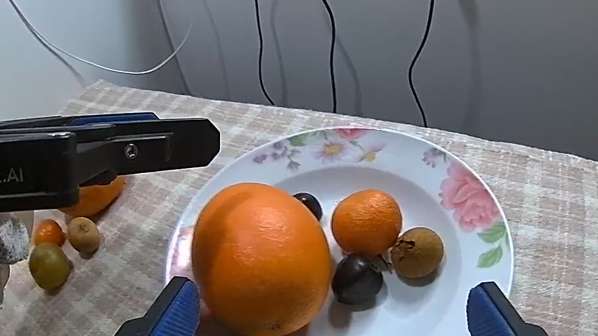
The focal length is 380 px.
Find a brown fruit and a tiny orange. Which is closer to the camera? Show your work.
Brown fruit: at (84, 236), depth ≈ 22.5 cm
Tiny orange: at (366, 219), depth ≈ 18.8 cm
Compare the depths: 18.8 < 22.5
Closer to the camera: tiny orange
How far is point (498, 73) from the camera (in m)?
0.41
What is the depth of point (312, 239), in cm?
16.0
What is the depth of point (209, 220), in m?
0.16
